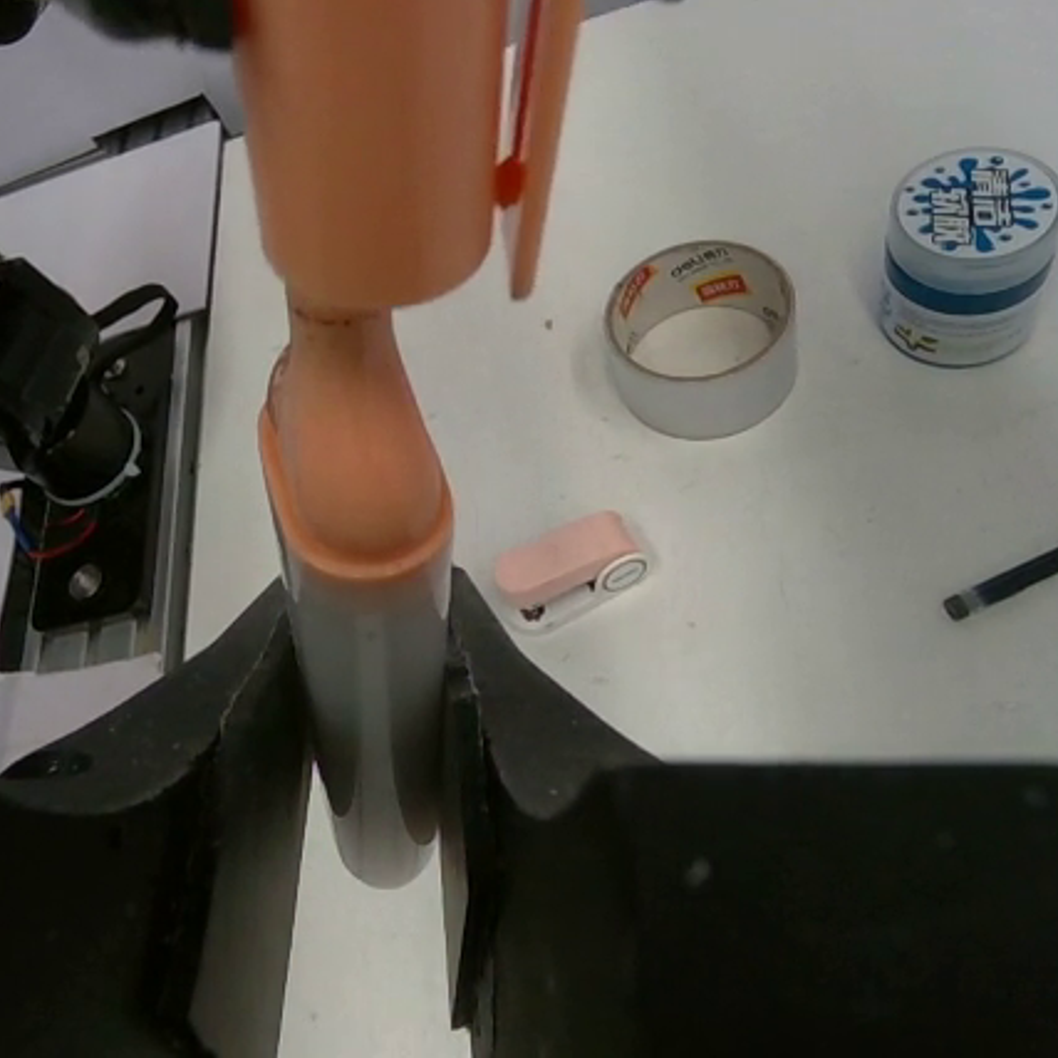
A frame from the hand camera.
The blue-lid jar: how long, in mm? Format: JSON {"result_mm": 92}
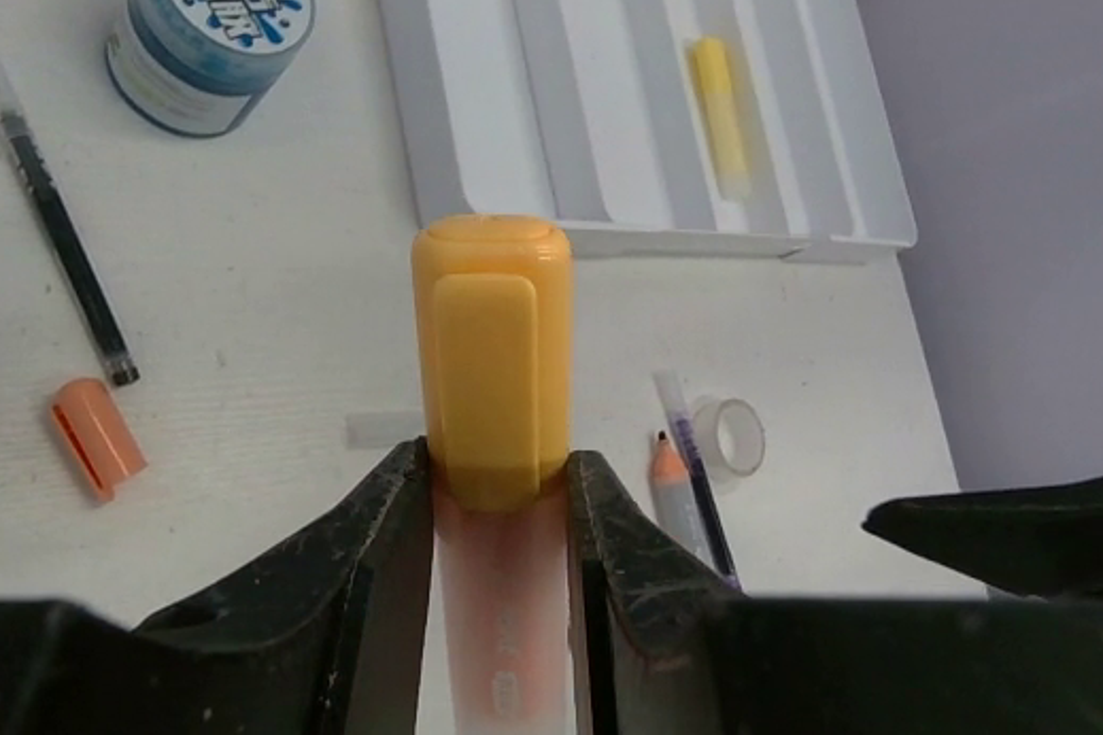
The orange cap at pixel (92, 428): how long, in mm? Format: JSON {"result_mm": 40}
